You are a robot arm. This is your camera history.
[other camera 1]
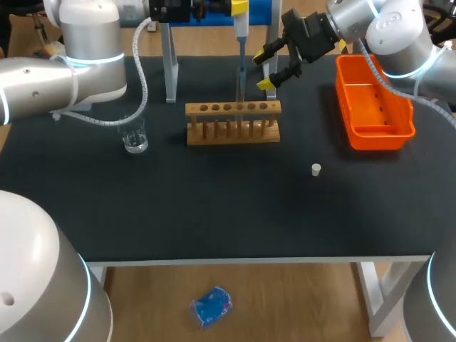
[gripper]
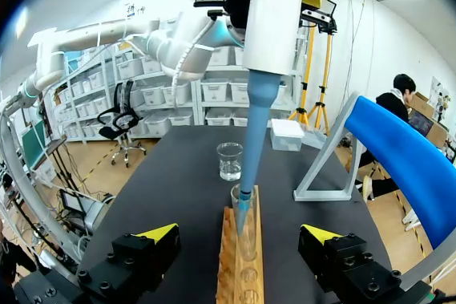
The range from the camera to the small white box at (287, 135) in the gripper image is 53.9 centimetres.
